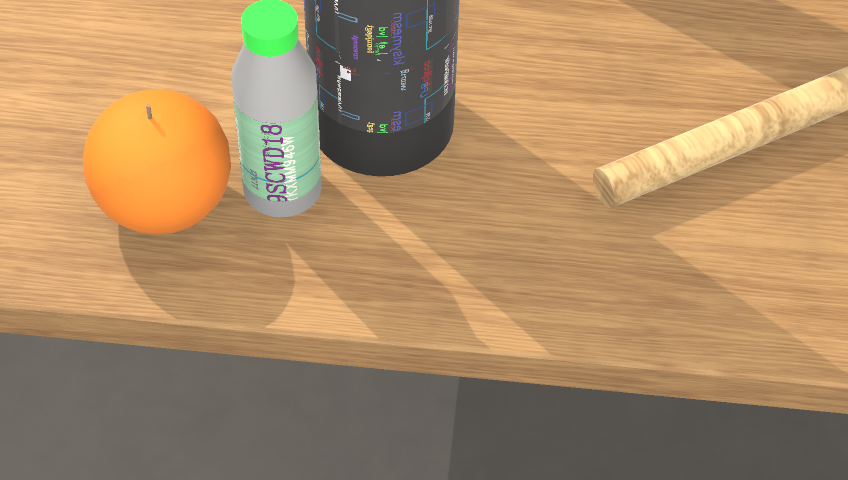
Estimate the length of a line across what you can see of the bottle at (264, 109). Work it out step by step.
Actual size ≈ 4.5 cm
Edge pixels: (235, 112), (317, 104)
Apparent size = sqrt((317 - 235)^2 + (112 - 104)^2) = 82 px
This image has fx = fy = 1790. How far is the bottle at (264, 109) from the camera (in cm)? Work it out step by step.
Depth = focal length * actual size / apparent size = 1790 * 4.5 / 82 = 98.2 cm
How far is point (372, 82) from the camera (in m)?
1.002
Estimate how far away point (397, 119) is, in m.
1.029
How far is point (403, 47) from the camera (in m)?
0.982
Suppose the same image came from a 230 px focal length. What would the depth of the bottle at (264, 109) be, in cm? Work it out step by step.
Depth = focal length * actual size / apparent size = 230 * 4.5 / 82 = 12.6 cm
